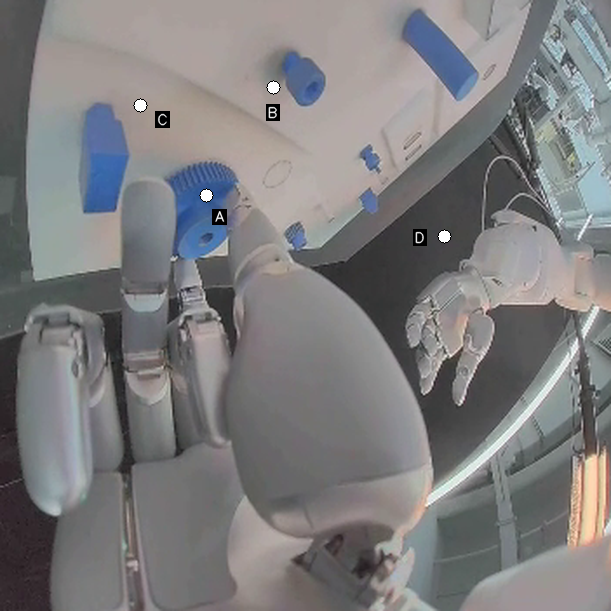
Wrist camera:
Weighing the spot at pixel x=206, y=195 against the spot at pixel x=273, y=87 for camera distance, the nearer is the spot at pixel x=273, y=87.
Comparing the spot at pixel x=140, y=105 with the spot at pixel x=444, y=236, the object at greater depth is the spot at pixel x=444, y=236.
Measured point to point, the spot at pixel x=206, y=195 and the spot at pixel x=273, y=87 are 5.4 centimetres apart.
